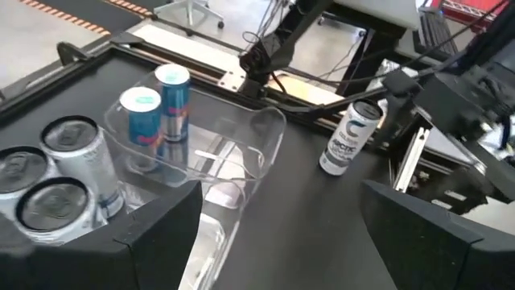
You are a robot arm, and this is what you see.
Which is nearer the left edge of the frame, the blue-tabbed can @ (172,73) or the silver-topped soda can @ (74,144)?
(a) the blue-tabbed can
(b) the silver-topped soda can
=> b
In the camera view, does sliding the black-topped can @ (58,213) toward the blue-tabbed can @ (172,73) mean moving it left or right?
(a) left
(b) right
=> b
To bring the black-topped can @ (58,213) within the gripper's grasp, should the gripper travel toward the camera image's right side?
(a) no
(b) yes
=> a
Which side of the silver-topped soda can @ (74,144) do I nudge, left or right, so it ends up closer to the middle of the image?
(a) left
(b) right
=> a
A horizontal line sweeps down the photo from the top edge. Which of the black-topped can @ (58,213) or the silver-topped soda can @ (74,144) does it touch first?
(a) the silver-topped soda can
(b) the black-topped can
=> a
